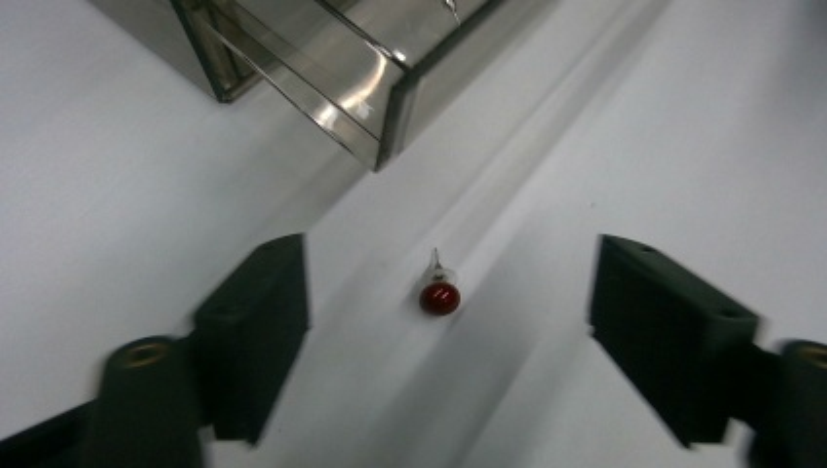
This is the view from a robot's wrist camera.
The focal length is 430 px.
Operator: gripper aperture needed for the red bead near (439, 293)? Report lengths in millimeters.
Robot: 11 mm.
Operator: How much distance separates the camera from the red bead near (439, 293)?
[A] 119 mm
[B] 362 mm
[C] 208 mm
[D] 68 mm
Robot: [A]
